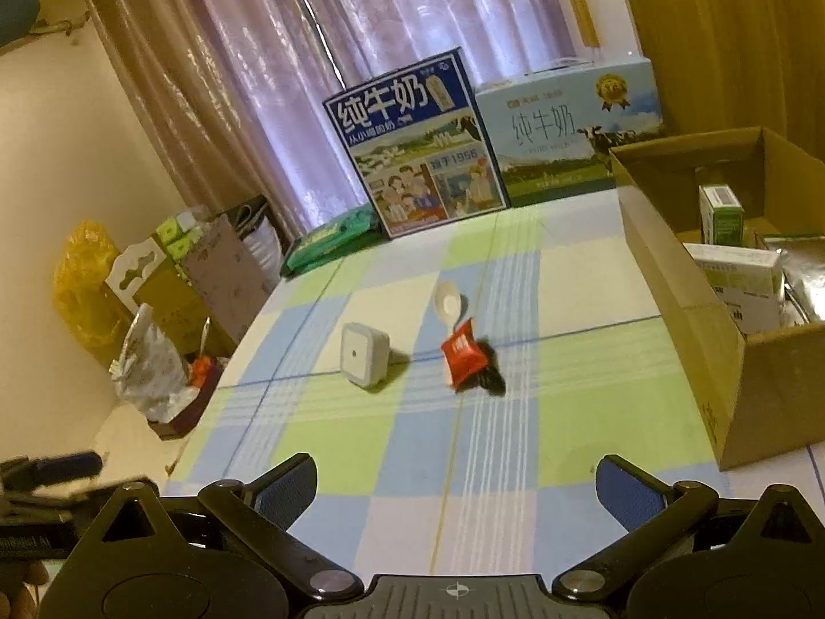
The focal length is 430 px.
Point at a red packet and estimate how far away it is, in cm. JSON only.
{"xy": [465, 358], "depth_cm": 41.9}
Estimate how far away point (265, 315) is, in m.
0.713
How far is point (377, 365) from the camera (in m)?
0.462
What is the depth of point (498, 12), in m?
1.112
